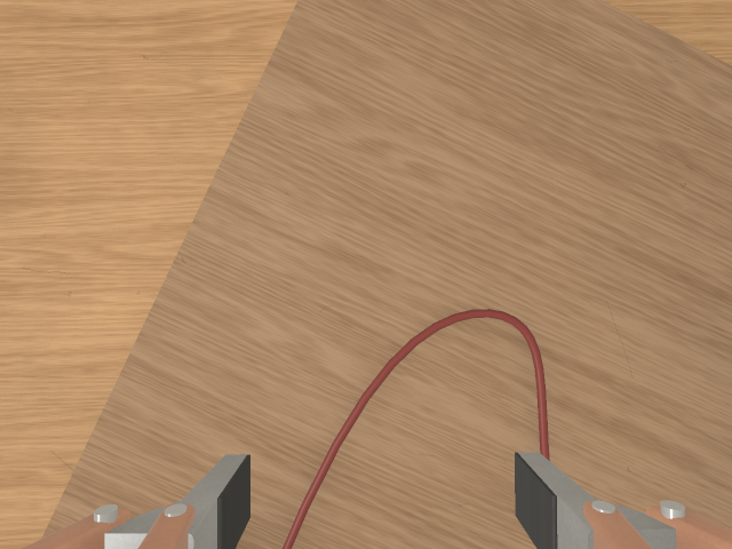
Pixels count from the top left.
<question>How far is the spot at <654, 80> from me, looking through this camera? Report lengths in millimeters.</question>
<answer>It's 242 millimeters away.</answer>
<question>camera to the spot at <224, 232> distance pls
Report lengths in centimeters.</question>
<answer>23.6 centimeters from the camera.</answer>
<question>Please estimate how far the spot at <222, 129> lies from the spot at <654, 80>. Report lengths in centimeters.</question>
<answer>About 23.5 centimeters, straight-line.</answer>
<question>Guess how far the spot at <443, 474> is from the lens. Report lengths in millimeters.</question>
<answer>About 240 millimeters.</answer>
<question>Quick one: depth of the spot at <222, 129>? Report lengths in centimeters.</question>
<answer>Somewhere near 23.7 centimeters.</answer>
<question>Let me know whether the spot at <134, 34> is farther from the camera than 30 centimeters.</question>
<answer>No</answer>
